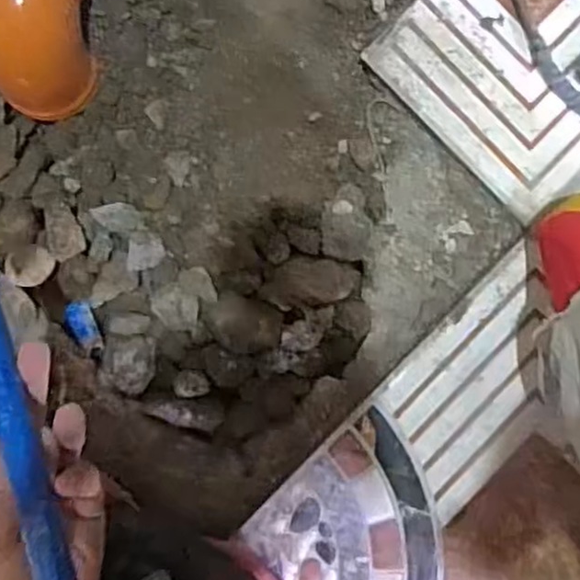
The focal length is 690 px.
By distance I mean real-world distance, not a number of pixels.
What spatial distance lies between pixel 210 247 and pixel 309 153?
124mm

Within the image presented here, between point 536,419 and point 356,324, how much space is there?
17.3 centimetres

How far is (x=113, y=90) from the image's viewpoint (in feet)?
2.00

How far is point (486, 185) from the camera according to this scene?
22.89 inches

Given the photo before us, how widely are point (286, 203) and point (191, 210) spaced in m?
0.09

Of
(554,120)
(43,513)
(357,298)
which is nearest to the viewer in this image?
(43,513)

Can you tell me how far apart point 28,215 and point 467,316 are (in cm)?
39.6

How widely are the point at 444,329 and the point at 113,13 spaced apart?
0.40 metres

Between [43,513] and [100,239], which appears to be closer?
[43,513]

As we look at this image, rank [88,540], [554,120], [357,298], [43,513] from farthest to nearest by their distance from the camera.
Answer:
[357,298]
[554,120]
[88,540]
[43,513]

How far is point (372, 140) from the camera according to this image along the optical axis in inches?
23.73

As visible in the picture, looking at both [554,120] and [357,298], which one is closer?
[554,120]

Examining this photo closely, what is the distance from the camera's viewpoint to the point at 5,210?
2.019ft

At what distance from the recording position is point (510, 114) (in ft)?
1.87

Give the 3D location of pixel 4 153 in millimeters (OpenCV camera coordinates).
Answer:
(-254, -123, 613)

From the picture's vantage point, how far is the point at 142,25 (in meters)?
0.59

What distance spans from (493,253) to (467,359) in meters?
0.10

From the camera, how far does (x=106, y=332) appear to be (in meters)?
0.63

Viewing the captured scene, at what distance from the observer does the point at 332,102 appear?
603mm

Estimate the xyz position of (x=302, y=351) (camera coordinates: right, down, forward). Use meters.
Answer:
(0.012, 0.053, 0.635)

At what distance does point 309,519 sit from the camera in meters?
0.59

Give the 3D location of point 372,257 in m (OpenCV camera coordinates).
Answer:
(0.075, -0.030, 0.616)

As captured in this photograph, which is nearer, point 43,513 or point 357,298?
point 43,513
